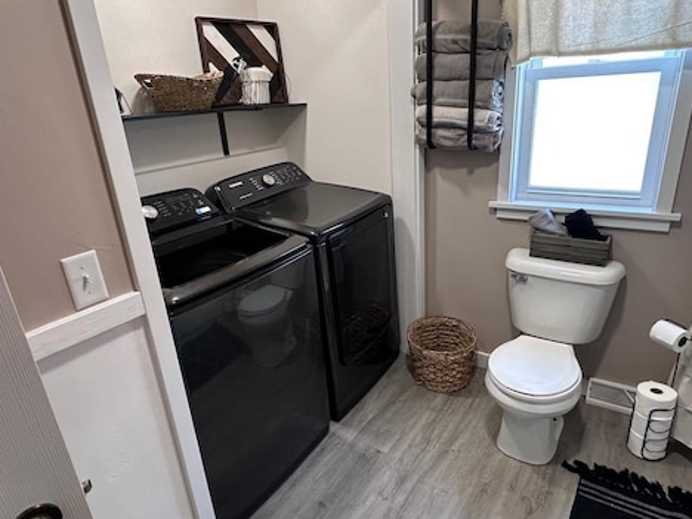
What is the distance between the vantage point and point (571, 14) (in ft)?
5.56

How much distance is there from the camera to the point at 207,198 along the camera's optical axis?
2101 millimetres

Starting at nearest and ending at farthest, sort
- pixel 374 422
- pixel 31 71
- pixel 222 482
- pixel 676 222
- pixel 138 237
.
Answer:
pixel 31 71 → pixel 138 237 → pixel 222 482 → pixel 676 222 → pixel 374 422

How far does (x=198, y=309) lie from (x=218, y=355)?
185 mm

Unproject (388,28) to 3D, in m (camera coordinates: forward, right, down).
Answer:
(2.06, 0.19, -1.04)

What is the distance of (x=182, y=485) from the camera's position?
4.32 ft

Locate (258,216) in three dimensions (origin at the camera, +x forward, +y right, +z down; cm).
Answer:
(200, -39, -19)

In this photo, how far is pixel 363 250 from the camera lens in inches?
81.4

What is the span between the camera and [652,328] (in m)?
1.78

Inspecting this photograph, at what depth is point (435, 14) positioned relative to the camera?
204 centimetres

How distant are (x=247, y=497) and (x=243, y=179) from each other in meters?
1.43

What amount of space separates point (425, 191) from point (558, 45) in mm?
846

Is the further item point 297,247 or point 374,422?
point 374,422

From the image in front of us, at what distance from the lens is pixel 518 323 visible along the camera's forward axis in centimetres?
207

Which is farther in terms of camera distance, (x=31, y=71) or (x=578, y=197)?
(x=578, y=197)

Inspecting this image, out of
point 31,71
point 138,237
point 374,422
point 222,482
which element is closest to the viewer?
point 31,71

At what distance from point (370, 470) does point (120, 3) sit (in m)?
2.18

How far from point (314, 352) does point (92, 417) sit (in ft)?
3.11

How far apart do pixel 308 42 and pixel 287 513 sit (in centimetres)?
216

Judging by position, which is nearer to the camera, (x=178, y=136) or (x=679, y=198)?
(x=679, y=198)

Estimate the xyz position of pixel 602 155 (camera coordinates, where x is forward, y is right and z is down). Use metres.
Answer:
(1.95, 1.10, -0.44)

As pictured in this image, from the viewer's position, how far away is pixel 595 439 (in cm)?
194

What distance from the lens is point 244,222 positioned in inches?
78.8
